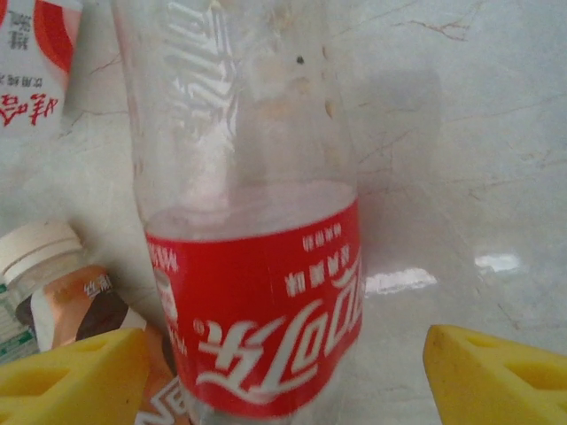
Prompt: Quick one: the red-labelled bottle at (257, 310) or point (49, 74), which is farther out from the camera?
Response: point (49, 74)

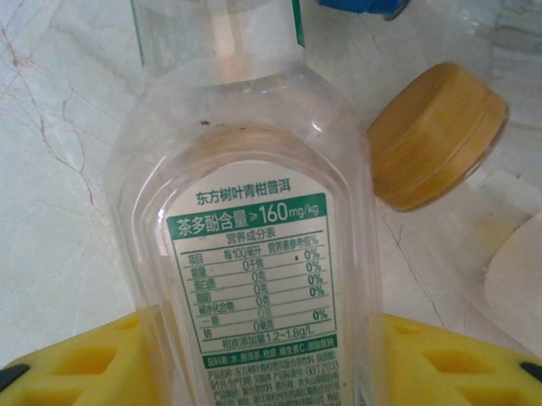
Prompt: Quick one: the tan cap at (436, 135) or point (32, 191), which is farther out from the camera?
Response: point (32, 191)

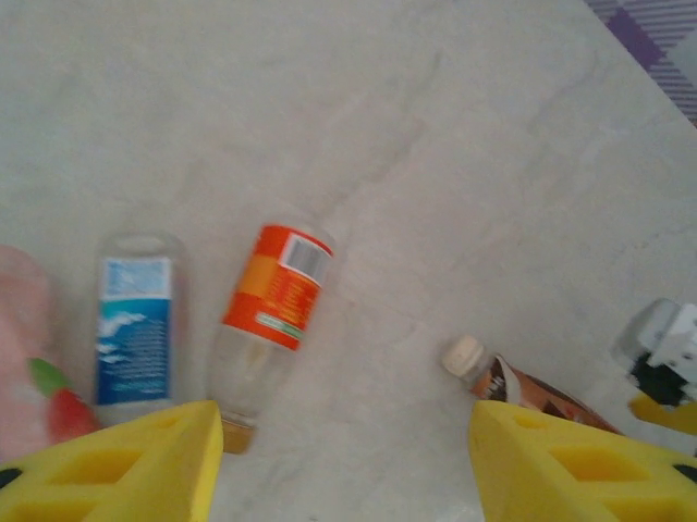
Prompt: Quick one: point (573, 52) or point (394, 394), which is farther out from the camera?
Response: point (573, 52)

